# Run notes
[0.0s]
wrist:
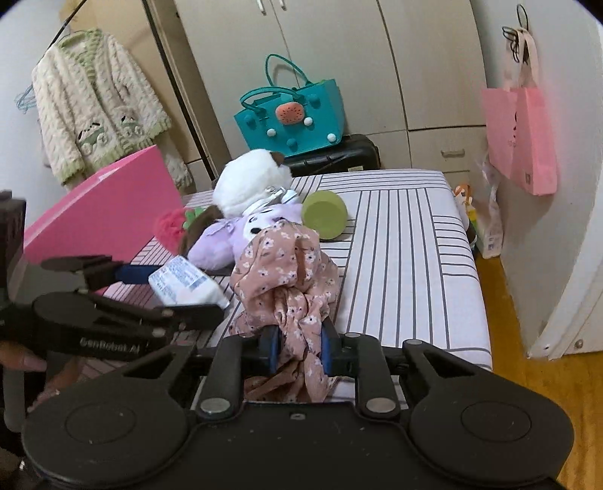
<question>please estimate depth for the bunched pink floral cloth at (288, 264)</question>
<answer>5.3 in</answer>
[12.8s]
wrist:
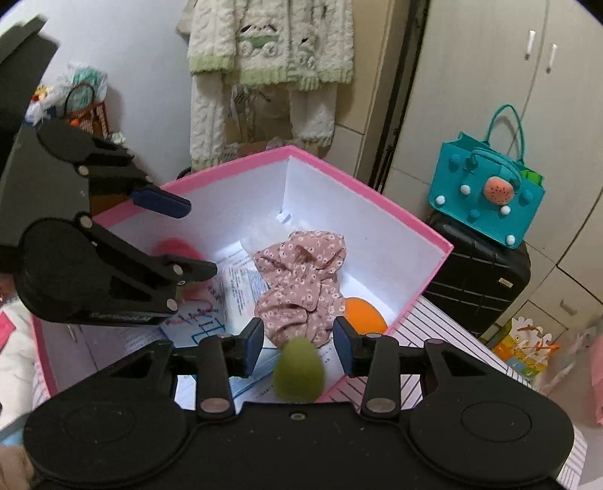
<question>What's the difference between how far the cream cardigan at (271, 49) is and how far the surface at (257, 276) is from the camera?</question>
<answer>14.2 in</answer>
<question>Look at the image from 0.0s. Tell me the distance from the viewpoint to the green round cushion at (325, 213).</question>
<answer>8.7 in</answer>
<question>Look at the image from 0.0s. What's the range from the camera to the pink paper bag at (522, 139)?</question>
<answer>18.5 in</answer>
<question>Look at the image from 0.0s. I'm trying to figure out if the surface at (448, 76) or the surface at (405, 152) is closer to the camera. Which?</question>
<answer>the surface at (448, 76)</answer>
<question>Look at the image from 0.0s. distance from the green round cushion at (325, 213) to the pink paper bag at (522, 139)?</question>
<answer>25.1 in</answer>
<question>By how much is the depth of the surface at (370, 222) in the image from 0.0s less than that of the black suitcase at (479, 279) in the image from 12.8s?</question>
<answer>16.5 in</answer>
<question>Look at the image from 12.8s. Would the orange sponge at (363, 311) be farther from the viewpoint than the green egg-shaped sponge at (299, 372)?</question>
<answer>yep</answer>
